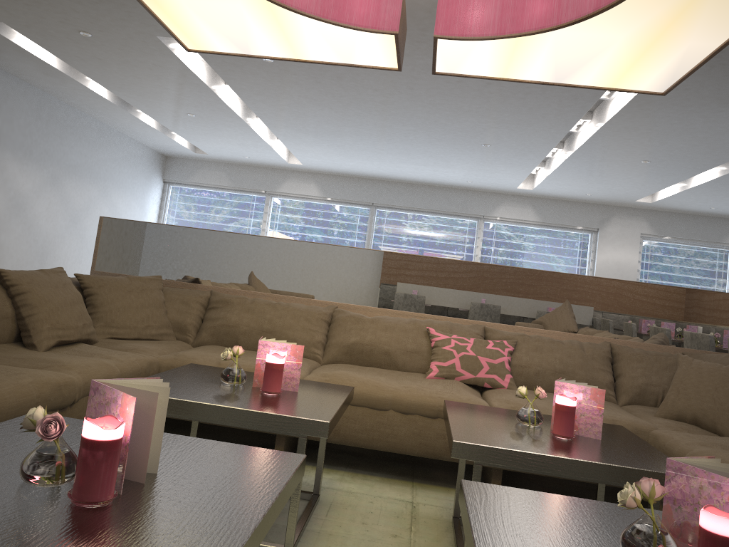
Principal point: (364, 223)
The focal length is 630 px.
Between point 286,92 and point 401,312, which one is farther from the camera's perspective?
point 286,92

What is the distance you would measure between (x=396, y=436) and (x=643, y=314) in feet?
5.33

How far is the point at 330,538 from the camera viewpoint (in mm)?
1993

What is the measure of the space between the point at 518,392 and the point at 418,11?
2559mm

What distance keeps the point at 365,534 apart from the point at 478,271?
1.75 metres

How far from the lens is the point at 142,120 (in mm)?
7999

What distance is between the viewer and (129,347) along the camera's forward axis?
111 inches

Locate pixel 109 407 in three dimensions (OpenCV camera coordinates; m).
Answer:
(-0.45, 0.32, 1.11)

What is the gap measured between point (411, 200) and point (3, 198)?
5.72 metres

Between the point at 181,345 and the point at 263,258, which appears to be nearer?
the point at 181,345

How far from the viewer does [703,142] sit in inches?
229

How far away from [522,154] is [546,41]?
468 centimetres

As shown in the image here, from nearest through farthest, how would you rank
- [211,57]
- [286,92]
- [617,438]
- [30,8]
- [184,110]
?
[617,438] → [30,8] → [211,57] → [286,92] → [184,110]

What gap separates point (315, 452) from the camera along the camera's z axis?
9.66 feet

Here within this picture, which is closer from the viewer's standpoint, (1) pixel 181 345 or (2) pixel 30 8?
(1) pixel 181 345

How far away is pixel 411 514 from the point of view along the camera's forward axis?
2293 millimetres

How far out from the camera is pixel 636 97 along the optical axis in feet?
16.0

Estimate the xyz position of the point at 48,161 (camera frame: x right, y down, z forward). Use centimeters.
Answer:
(-370, -73, 737)

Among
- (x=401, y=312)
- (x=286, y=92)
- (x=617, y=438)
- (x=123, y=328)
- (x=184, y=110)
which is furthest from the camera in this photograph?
(x=184, y=110)

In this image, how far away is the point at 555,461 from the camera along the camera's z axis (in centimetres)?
171

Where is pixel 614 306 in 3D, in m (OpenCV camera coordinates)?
(1.36, 0.45, 3.42)

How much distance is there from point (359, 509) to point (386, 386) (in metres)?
0.55

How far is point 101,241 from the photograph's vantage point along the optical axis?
3.72m
